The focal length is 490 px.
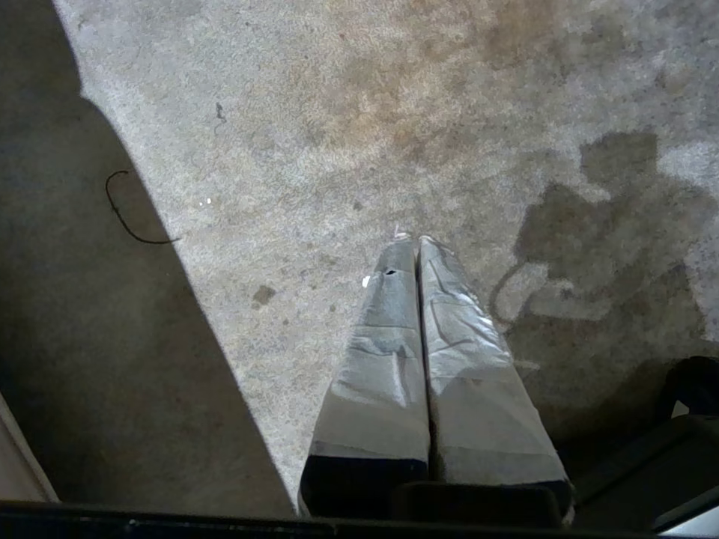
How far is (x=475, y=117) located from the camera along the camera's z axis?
47.5 cm

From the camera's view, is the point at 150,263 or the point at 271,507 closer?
the point at 150,263

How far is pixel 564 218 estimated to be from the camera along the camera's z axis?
0.488 metres

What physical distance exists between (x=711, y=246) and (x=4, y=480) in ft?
2.234

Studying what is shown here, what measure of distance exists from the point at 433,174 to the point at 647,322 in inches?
10.86

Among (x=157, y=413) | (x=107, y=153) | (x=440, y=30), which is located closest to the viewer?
(x=440, y=30)

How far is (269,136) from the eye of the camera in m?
0.490

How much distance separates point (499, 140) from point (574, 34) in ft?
0.388

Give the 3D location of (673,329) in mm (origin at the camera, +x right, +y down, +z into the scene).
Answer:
(332, 63, 502)

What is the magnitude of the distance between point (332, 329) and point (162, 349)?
192mm

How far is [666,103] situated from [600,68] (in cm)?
7.4

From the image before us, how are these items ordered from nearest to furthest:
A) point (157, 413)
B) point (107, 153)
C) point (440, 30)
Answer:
point (440, 30) < point (107, 153) < point (157, 413)

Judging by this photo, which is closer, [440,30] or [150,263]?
[440,30]

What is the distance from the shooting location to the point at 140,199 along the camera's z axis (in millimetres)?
510

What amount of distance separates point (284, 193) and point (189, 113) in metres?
0.124

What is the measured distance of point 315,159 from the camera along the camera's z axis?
1.611ft

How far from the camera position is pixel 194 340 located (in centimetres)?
53.4

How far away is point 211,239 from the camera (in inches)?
20.17

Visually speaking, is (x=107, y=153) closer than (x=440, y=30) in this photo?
No

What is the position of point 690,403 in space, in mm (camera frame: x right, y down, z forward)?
(325, 132, 464)

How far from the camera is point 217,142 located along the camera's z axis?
49.5 centimetres

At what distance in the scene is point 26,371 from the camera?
55.2 cm

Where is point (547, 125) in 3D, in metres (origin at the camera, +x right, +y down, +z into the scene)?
(0.184, -0.142, 0.473)
